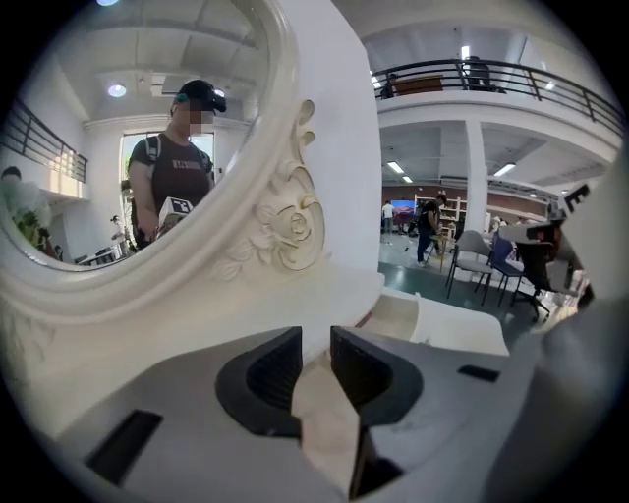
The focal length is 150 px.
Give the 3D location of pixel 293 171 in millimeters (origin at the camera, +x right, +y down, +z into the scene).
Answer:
(-36, -125, 211)

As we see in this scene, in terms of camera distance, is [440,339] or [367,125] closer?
[440,339]

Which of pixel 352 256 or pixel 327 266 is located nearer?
pixel 327 266

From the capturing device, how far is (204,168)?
135 mm

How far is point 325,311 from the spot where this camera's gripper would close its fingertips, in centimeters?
7.7

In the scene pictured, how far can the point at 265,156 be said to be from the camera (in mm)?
167

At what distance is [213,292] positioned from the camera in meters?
0.16

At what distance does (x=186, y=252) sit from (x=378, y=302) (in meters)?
0.31

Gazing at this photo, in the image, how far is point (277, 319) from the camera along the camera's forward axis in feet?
0.57

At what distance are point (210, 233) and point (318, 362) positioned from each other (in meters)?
0.23

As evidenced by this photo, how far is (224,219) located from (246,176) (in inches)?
2.28

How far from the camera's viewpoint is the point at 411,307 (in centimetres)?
22.4

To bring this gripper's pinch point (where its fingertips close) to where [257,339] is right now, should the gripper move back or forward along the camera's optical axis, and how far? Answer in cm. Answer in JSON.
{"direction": "back", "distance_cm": 3.0}

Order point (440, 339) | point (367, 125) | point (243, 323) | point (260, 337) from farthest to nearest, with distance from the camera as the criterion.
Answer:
point (367, 125), point (440, 339), point (243, 323), point (260, 337)

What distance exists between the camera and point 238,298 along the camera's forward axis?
0.615 ft

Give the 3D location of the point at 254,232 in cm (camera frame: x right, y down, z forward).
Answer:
(-8.5, -2.7, 19.2)

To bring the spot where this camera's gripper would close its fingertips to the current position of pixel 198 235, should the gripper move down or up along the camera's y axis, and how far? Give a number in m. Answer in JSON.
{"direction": "up", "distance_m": 0.071}

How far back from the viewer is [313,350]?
12.7 cm

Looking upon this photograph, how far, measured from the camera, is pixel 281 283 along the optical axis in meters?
0.24

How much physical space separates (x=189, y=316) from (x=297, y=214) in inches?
7.97

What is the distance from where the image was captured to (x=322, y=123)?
0.29 meters

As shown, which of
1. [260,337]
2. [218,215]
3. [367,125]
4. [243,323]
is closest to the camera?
[260,337]

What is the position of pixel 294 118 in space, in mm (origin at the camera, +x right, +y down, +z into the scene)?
(-35, -209, 183)

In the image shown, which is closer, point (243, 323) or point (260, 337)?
point (260, 337)

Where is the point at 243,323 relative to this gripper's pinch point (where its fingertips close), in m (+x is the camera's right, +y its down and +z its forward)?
(-0.100, 0.037, 0.054)

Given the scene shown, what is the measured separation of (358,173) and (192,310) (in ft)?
1.83

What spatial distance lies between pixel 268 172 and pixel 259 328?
0.651 ft
